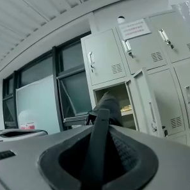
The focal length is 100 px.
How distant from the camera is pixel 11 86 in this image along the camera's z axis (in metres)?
2.542

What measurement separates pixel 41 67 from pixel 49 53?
1.342ft

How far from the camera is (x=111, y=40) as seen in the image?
65.7cm

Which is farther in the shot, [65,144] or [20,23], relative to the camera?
[20,23]

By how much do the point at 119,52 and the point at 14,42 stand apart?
8.331ft

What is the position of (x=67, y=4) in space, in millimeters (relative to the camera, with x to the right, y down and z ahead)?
(-504, -1507, 1172)

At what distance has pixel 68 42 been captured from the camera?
1.749m

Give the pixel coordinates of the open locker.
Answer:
[116, 103]

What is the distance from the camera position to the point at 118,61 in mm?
640

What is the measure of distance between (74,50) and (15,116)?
241.0cm

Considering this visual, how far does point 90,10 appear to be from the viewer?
1187 mm

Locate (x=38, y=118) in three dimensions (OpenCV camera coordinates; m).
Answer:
(-0.857, 0.382, 1.393)

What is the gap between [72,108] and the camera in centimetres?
176.6

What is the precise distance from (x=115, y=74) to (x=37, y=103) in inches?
79.09

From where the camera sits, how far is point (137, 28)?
57.9 cm

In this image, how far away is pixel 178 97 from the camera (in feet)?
1.620

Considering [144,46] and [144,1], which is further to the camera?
[144,1]

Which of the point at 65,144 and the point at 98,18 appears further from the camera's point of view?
the point at 98,18
